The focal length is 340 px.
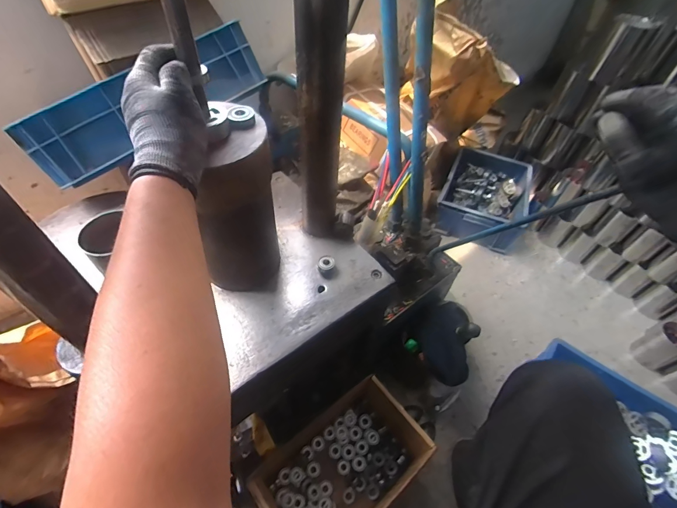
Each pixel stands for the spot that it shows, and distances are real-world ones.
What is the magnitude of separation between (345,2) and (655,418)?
3.424ft

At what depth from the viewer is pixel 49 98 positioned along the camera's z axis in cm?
72.4

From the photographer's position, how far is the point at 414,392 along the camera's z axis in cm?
89.6

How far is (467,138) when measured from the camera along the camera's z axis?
4.563ft

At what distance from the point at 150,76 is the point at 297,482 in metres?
0.78

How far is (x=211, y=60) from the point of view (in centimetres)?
63.0

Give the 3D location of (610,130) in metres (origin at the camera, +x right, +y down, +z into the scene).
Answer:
(0.263, -0.119, 0.327)

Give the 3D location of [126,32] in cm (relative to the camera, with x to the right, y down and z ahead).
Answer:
(-36.3, -37.9, 58.0)

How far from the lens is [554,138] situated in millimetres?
1270

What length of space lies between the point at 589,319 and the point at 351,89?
3.478ft

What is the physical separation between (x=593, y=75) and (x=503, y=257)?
62.7cm

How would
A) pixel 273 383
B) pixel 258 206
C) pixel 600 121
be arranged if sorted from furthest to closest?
pixel 273 383 > pixel 258 206 > pixel 600 121

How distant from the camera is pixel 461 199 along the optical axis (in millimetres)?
1316

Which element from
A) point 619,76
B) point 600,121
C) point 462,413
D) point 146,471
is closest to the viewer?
point 146,471

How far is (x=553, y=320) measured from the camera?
1.04 metres

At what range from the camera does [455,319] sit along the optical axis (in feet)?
2.70

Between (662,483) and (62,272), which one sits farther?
(662,483)

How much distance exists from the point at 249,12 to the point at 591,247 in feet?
4.02

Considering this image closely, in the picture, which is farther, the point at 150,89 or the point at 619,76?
the point at 619,76

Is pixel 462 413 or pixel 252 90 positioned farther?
pixel 462 413

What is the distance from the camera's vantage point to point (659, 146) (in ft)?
1.00

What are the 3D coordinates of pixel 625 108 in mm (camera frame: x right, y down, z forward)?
(276, -139, 325)

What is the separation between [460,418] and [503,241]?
2.183 feet
